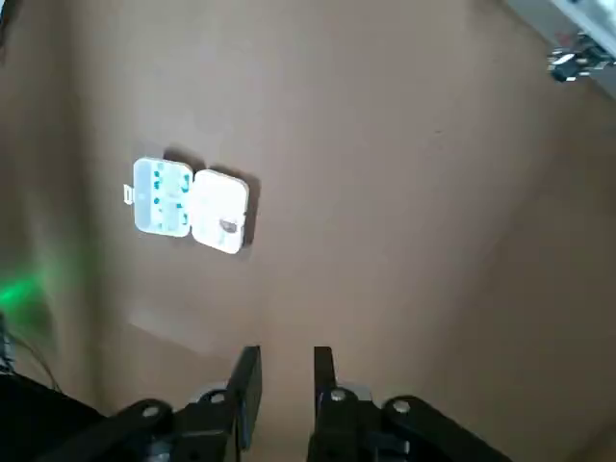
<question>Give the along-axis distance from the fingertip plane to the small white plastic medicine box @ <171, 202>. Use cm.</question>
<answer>37.2 cm</answer>
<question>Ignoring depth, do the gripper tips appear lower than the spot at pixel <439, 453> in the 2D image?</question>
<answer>No</answer>
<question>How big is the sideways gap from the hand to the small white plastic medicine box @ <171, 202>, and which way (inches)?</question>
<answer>Left 7.3 in</answer>
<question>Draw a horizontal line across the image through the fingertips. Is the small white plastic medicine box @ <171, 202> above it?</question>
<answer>Yes</answer>
